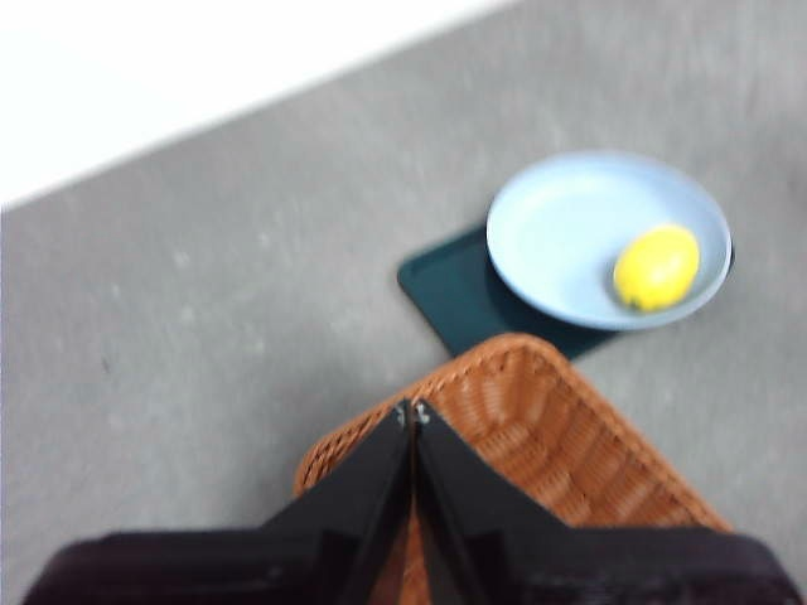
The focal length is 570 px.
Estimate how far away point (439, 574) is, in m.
0.10
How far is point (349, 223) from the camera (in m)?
0.58
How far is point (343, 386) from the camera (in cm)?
46.6
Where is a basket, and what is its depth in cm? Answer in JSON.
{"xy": [511, 396], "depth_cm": 41.9}
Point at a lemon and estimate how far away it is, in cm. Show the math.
Pixel: (657, 267)
Opposite edges: (642, 236), (675, 303)
Size in pixels = √((675 − 642)² + (303 − 236)²) = 75 px
Real size ≈ 6.0 cm
Depth = focal length × real size / size in pixels = 570 × 6.0 / 75 = 45.6 cm
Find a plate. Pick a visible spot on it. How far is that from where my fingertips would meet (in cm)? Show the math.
Where the fingertips would meet: at (412, 418), depth ≈ 13.3 cm
Plate: at (561, 221), depth ≈ 55.4 cm
Ahead = object depth − fingertip depth = 55.4 − 13.3 = 42.1 cm
Right of the fingertips ≈ 14.4 cm
Down from the fingertips ≈ -10.6 cm
Total distance = √(ahead² + right² + down²) = √(42.1² + 14.4² + (-10.6)²) = 45.7 cm
